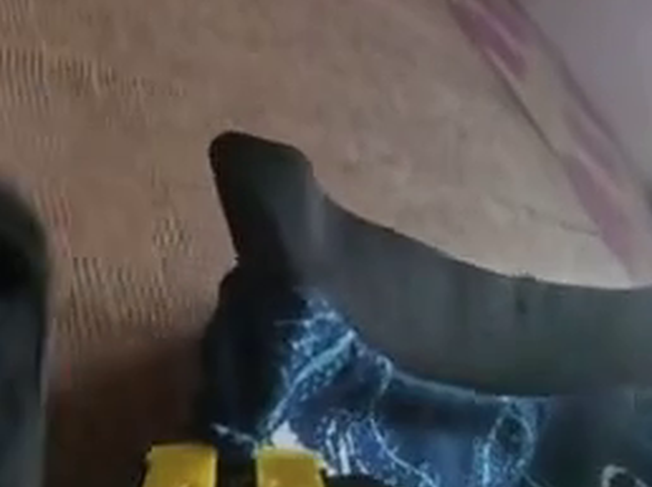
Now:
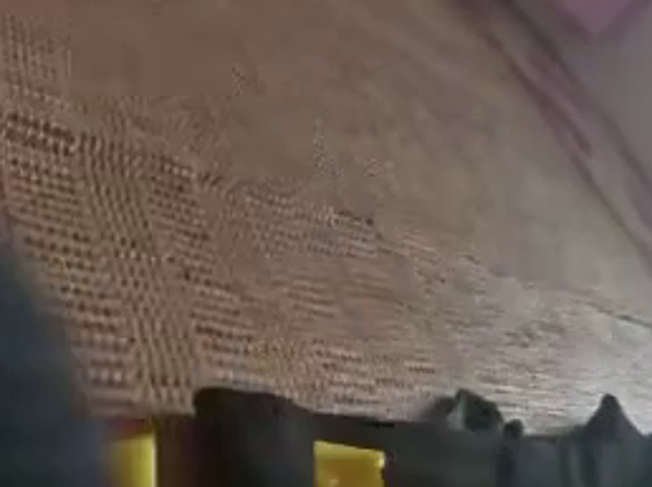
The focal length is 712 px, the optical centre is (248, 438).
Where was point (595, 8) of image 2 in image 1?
out of view
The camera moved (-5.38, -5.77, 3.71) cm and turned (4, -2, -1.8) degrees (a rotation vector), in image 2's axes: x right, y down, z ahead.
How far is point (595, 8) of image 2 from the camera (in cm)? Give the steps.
Match in image 1: out of view, so can't triangulate
Depth ~ 163.4 cm
